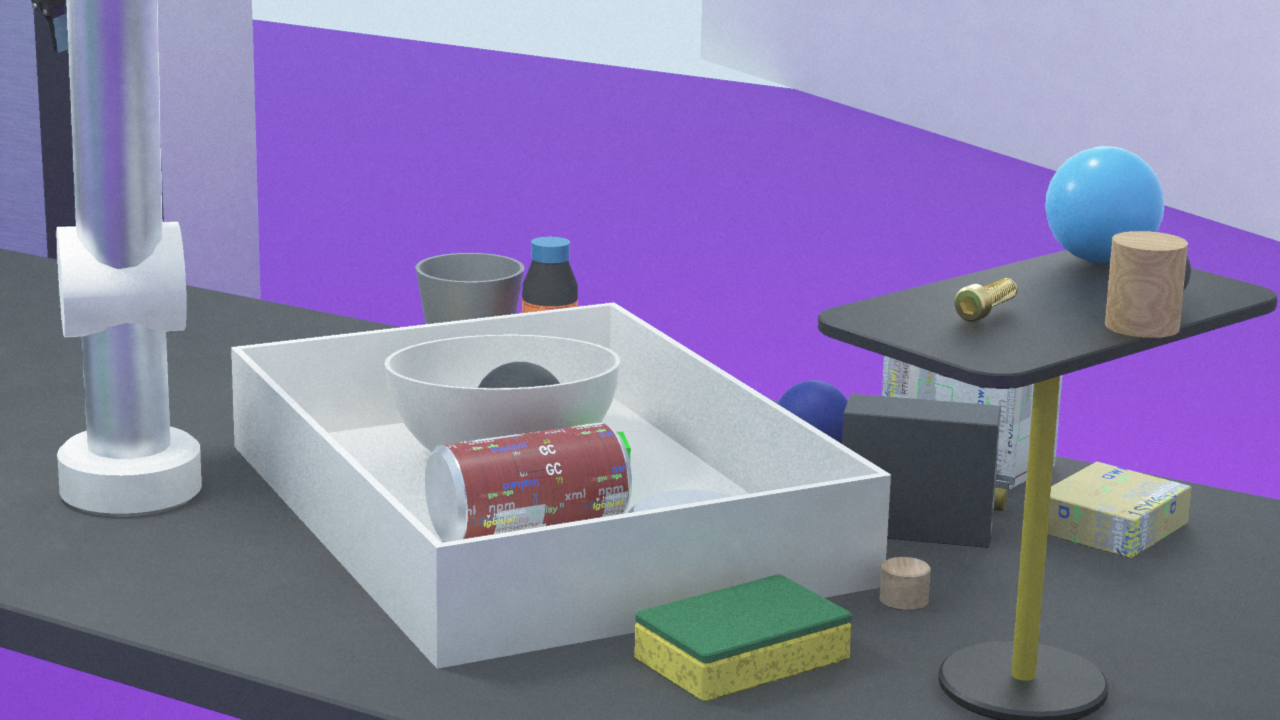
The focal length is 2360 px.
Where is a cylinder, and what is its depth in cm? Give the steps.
Pixel: (905, 583)
Endpoints: (903, 609), (906, 557)
Size in the image = √((906 - 903)² + (609 - 557)²) = 52 px
Actual size ≈ 3.3 cm
Depth = focal length × actual size / size in the image = 2360 × 3.3 / 52 = 149.8 cm
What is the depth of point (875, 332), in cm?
121.8
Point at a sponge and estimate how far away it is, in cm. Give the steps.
Pixel: (742, 636)
Endpoints: (644, 663), (845, 610)
Size in the image = √((845 - 644)² + (663 - 610)²) = 208 px
Actual size ≈ 12.1 cm
Depth = focal length × actual size / size in the image = 2360 × 12.1 / 208 = 137.3 cm
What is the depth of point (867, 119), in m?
6.224
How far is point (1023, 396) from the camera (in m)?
1.632
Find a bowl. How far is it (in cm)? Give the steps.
Pixel: (498, 406)
Endpoints: (393, 402), (619, 364)
Size in the image = √((619 - 393)² + (402 - 364)²) = 229 px
Actual size ≈ 16.6 cm
Depth = focal length × actual size / size in the image = 2360 × 16.6 / 229 = 171.1 cm
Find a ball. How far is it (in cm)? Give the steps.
Pixel: (1102, 201)
Endpoints: (1053, 234), (1151, 169)
Size in the image = √((1151 - 1053)² + (234 - 169)²) = 118 px
Actual size ≈ 6.5 cm
Depth = focal length × actual size / size in the image = 2360 × 6.5 / 118 = 130.0 cm
